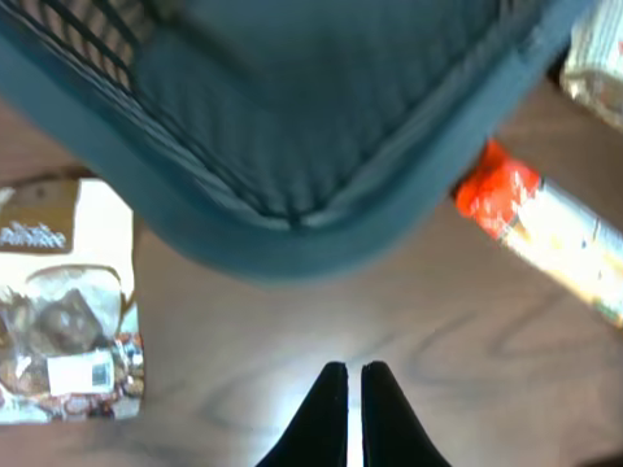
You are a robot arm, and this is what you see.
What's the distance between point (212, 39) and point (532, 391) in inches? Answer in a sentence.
The distance separating point (212, 39) and point (532, 391) is roughly 19.7in.
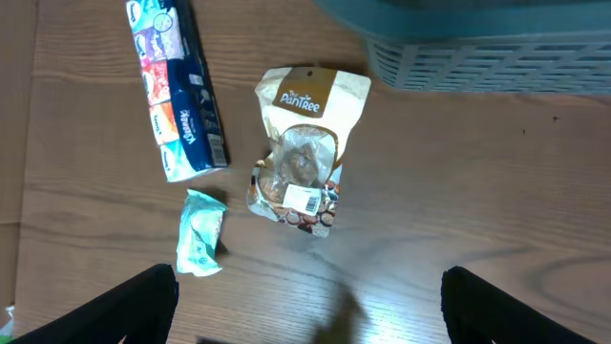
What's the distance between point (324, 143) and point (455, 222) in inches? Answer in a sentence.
The distance separating point (324, 143) and point (455, 222) is roughly 7.9in.
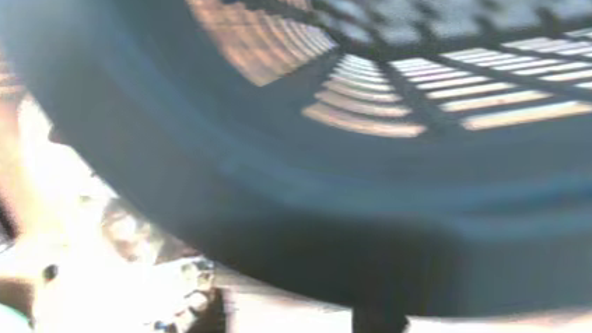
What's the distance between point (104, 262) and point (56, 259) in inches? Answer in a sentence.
The distance separating point (104, 262) and point (56, 259) is roughly 3.0in.
